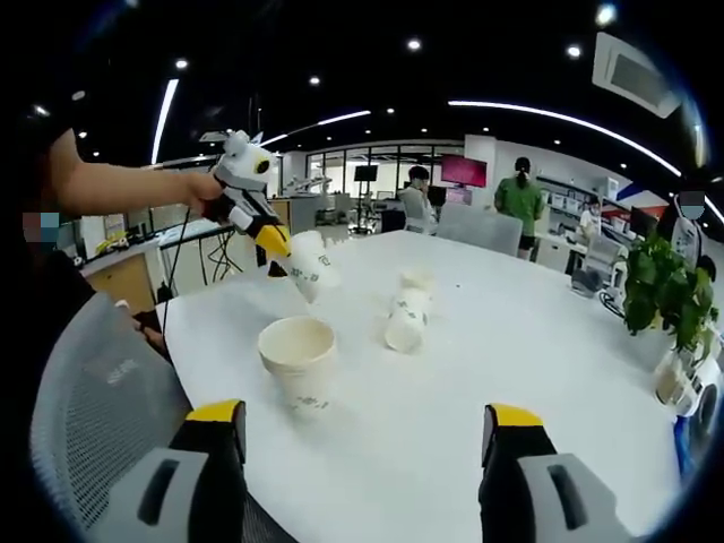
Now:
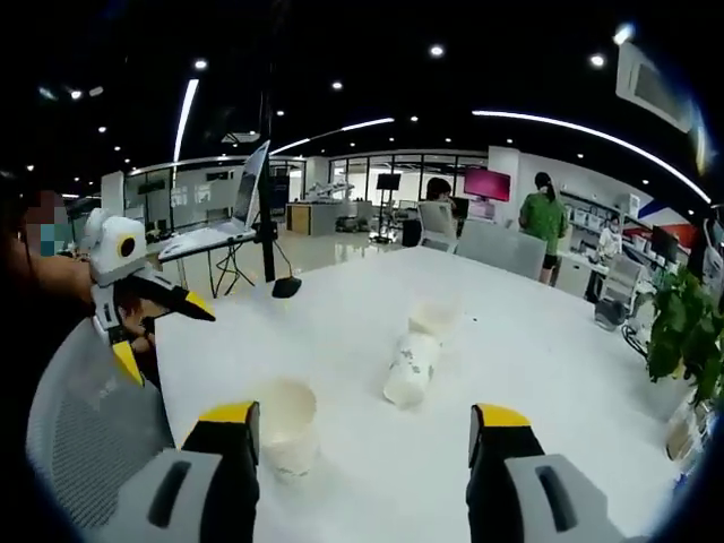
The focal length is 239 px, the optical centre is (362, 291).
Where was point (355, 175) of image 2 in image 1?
[332, 169]
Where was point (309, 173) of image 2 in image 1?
[286, 169]
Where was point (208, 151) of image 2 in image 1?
[186, 151]
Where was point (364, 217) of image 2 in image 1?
[343, 210]
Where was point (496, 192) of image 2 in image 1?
[473, 179]
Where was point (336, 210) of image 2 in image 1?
[315, 204]
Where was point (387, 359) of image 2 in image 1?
[384, 315]
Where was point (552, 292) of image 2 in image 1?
[531, 266]
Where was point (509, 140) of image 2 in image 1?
[485, 129]
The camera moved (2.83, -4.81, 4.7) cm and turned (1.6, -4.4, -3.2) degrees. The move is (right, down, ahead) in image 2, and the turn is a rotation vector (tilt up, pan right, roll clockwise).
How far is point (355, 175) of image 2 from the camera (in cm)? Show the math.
Same point in image 1: (332, 169)
Lens distortion: too large to triangulate
Depth by eye ≈ 553.8 cm
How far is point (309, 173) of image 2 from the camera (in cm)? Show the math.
Same point in image 1: (286, 169)
Lens distortion: too large to triangulate
Depth by eye ≈ 550.7 cm
